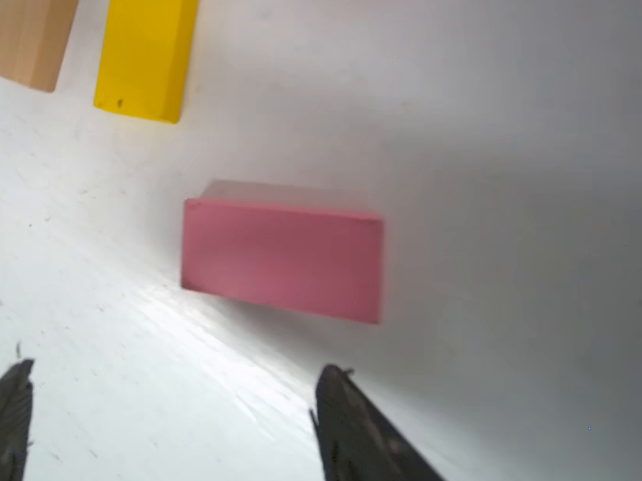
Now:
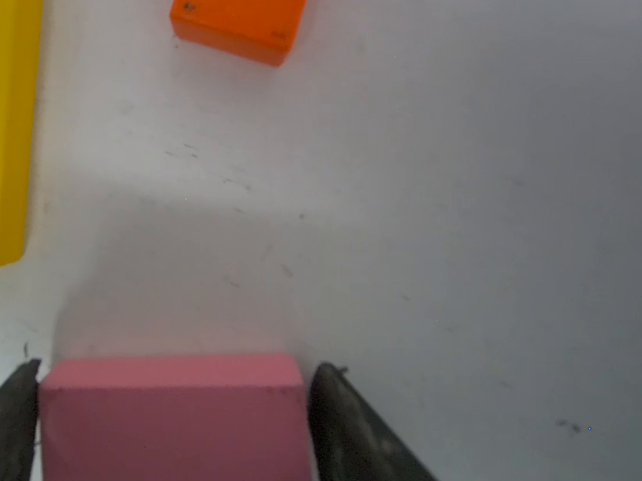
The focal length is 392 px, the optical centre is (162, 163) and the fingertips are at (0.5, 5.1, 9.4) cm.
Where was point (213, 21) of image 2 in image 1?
out of view
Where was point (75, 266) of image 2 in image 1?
[214, 132]
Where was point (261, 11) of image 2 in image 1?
out of view
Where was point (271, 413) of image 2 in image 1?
[354, 238]
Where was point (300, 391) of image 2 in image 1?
[379, 226]
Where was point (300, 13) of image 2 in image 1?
out of view
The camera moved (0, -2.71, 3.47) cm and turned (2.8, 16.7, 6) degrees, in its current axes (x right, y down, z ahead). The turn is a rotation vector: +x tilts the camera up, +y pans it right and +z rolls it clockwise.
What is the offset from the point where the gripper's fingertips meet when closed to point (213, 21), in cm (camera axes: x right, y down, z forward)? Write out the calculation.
Same point in image 1: out of view, so can't triangulate
Depth: about 8.5 cm
Right of the camera: about 1.1 cm
Down from the camera: about -2.9 cm
Offset = (right, down, depth) - fingertips = (1.1, -2.9, 8.5) - (0.5, 5.1, 9.4) = (0.6, -8.0, -0.9) cm
Between the fingers? no
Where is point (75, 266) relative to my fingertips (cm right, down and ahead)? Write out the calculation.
Same point in image 1: (214, 132)
Lens distortion: small, but non-square pixels can throw off triangulation
Depth: about 9.8 cm
Right of the camera: about -2.2 cm
Down from the camera: about 2.4 cm
Offset = (right, down, depth) - fingertips = (-2.2, 2.4, 9.8) - (0.5, 5.1, 9.4) = (-2.7, -2.7, 0.4) cm
Between the fingers? no
